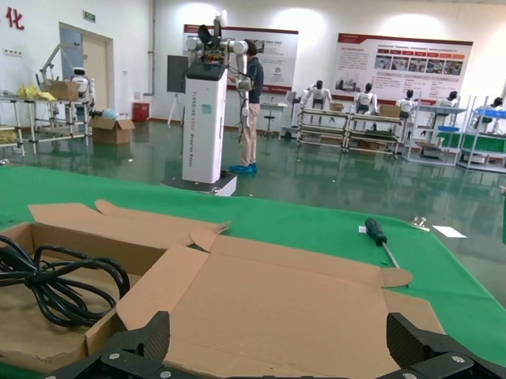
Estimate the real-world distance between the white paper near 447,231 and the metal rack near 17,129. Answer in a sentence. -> The estimated distance from the metal rack near 17,129 to the white paper near 447,231 is 189.9 inches.
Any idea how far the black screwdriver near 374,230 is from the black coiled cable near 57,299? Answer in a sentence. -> From the black screwdriver near 374,230 to the black coiled cable near 57,299 it is 22.5 inches.
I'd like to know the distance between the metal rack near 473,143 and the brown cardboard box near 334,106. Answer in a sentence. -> distance from the metal rack near 473,143 to the brown cardboard box near 334,106 is roughly 90.0 inches
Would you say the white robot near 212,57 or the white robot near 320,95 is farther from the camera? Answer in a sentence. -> Comparing the white robot near 212,57 with the white robot near 320,95, the object at greater depth is the white robot near 320,95.
